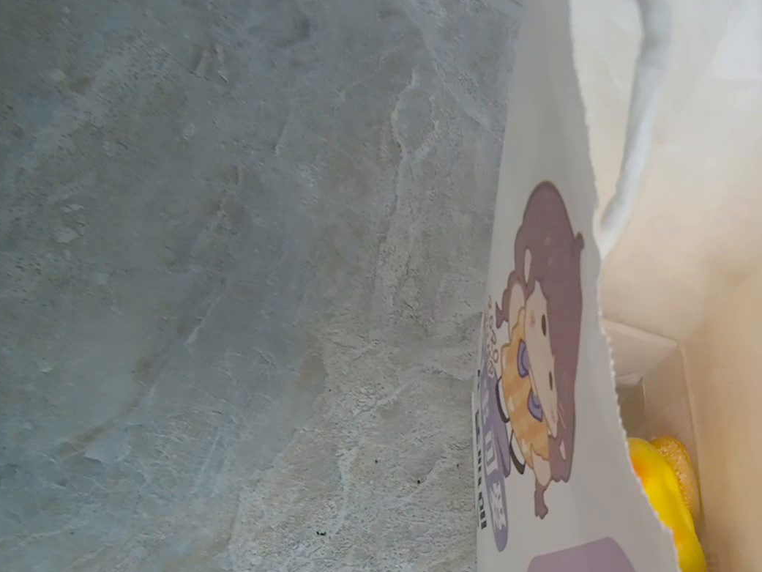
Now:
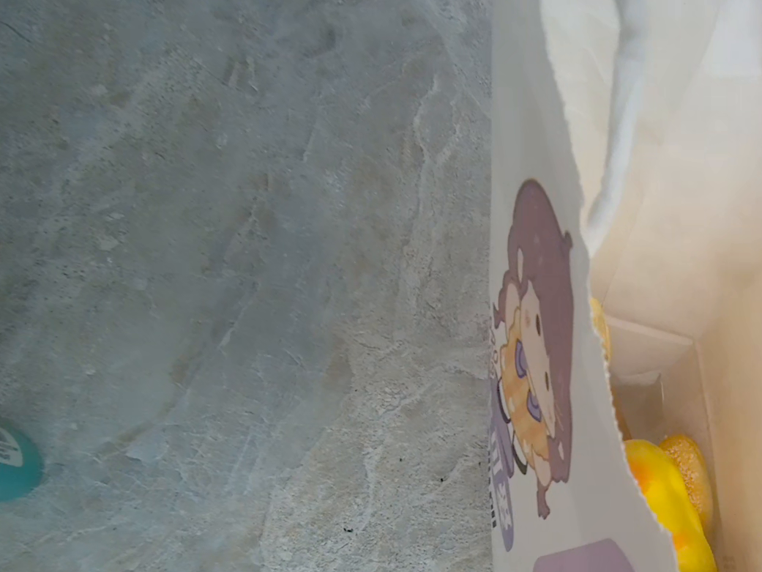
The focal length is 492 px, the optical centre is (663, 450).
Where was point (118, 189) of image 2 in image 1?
[77, 179]
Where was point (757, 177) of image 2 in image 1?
[737, 183]
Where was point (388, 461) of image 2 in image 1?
[363, 463]
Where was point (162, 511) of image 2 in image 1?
[124, 514]
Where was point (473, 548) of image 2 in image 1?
[450, 551]
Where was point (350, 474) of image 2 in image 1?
[324, 476]
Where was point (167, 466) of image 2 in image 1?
[130, 468]
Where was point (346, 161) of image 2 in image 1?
[321, 155]
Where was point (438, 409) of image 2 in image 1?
[415, 409]
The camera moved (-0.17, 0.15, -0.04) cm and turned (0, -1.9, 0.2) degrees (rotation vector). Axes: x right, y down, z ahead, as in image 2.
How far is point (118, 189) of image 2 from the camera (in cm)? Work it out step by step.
Match in image 1: (77, 179)
Lens distortion: small, but non-square pixels can throw off triangulation
Depth by eye: about 27.1 cm
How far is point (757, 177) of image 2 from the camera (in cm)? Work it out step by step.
Match in image 1: (737, 183)
Lens distortion: small, but non-square pixels can throw off triangulation
Depth by eye: about 17.8 cm
